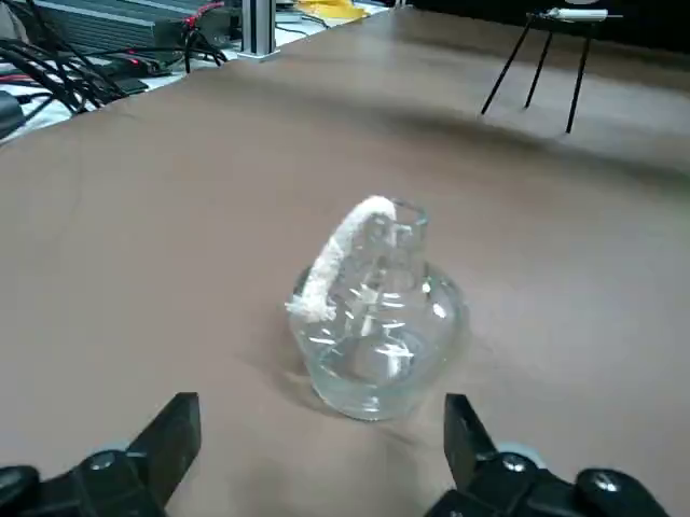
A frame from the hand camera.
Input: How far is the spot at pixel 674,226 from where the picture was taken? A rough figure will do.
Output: Around 37 centimetres.
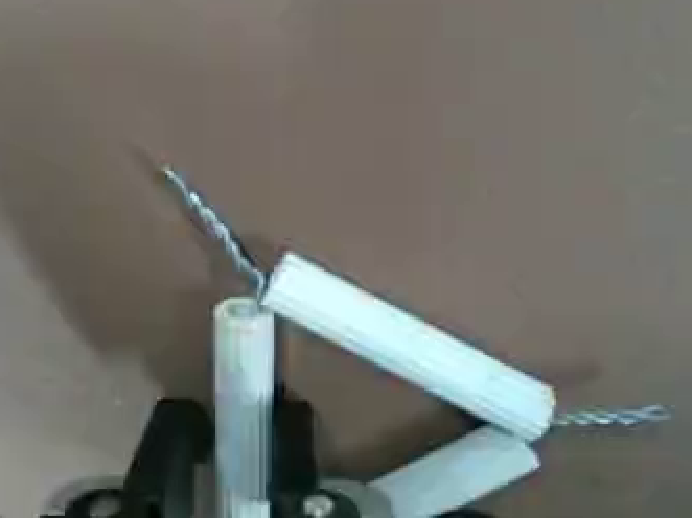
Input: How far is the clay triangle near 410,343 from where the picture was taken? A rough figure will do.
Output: Around 15 centimetres.
